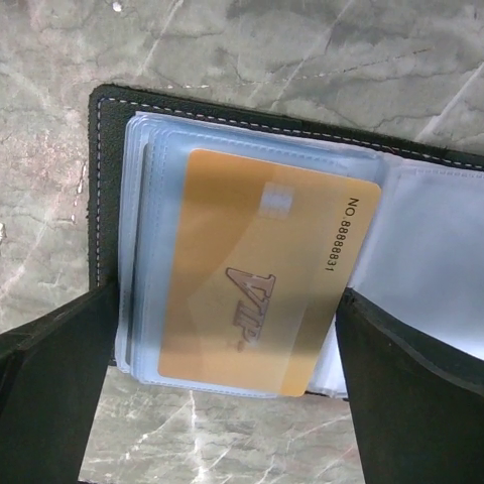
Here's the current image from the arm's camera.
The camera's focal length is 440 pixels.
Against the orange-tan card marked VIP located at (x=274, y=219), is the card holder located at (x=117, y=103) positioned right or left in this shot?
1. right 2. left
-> 2.
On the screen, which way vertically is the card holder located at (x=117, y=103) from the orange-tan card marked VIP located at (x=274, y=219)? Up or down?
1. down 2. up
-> 2.
